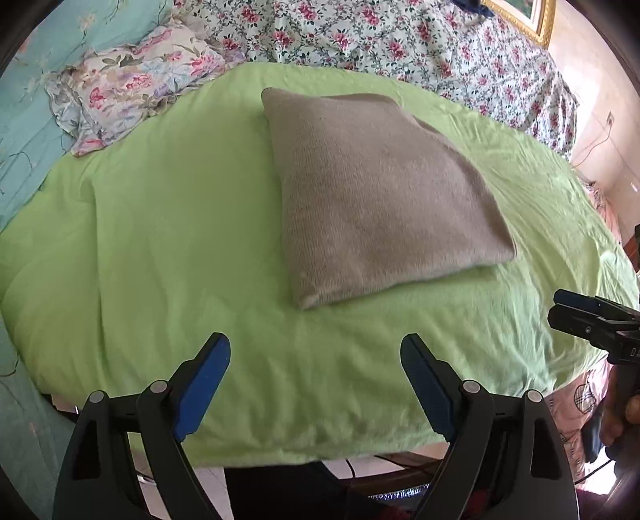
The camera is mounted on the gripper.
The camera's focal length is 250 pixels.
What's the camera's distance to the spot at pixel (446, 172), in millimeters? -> 205 mm.
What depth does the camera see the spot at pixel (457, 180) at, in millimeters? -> 207 mm.
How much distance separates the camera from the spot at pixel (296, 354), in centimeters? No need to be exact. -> 15 cm.
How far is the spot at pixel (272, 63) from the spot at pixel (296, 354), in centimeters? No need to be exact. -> 62 cm.
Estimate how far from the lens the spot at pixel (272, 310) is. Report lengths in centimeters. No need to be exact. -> 16 cm.
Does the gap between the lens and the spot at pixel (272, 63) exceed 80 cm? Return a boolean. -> False
